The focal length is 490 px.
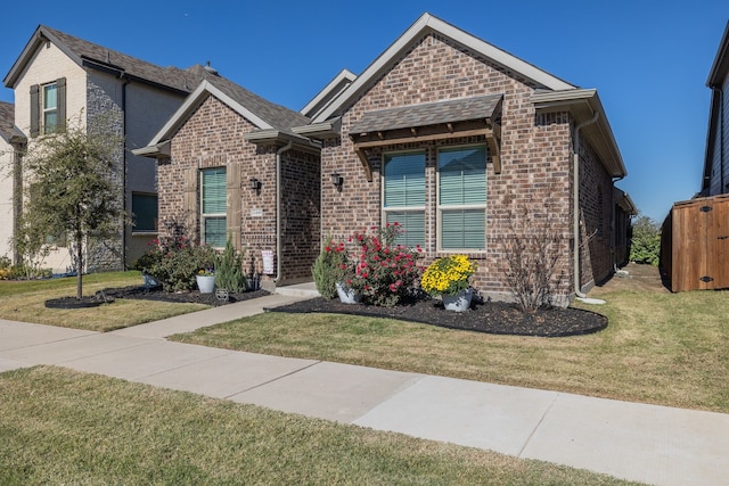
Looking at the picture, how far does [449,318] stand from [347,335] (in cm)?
173

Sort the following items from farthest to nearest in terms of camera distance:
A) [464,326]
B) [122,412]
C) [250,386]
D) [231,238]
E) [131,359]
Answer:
[231,238] > [464,326] > [131,359] > [250,386] > [122,412]

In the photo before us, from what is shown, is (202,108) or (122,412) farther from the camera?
(202,108)

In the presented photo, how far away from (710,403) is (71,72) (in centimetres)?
1844

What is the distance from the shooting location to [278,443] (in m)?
3.40

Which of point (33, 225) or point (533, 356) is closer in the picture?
point (533, 356)

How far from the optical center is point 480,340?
21.1 feet

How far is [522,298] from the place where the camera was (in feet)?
26.1

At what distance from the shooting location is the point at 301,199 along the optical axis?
39.5 feet

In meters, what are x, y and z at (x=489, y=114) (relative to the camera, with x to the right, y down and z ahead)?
(2.05, -2.12, 8.13)

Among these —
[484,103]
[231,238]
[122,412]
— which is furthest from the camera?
[231,238]

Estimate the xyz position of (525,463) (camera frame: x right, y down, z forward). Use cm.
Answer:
(100, 137, 307)

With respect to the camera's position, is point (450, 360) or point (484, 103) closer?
point (450, 360)

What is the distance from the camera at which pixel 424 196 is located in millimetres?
9539

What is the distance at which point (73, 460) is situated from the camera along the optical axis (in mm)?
3213

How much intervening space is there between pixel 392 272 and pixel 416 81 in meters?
3.90

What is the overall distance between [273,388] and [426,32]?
24.8 ft

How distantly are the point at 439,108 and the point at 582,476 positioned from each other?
733cm

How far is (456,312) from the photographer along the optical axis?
8.06m

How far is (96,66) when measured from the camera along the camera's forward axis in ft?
51.0

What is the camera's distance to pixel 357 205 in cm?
1014

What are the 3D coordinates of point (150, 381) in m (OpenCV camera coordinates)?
(-2.15, 1.40, 4.97)

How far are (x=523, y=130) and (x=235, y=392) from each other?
656cm
